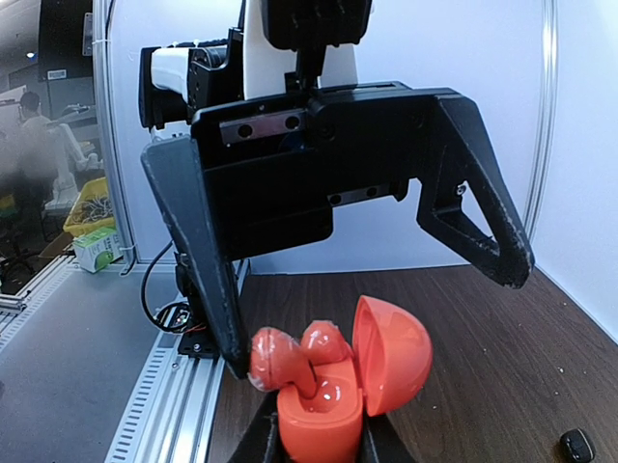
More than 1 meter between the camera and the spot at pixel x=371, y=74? No.
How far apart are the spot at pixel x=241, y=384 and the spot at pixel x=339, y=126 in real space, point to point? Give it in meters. 0.405 meters
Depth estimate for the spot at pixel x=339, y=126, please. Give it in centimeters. 12.5 centimeters.
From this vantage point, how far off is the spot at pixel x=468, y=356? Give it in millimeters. 451 millimeters, roughly.
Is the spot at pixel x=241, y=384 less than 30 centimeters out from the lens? No.
